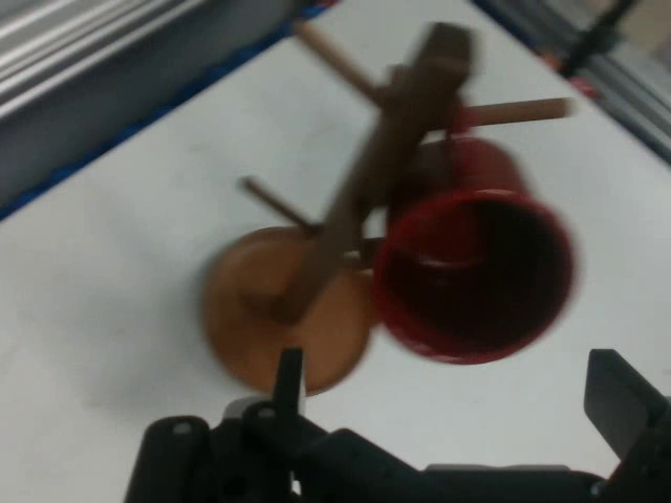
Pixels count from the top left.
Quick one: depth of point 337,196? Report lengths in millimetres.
~374 millimeters
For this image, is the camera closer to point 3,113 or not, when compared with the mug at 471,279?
no
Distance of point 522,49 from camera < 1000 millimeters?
yes
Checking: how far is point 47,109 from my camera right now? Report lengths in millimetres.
~659 millimeters
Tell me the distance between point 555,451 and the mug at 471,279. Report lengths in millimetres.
~250 millimeters
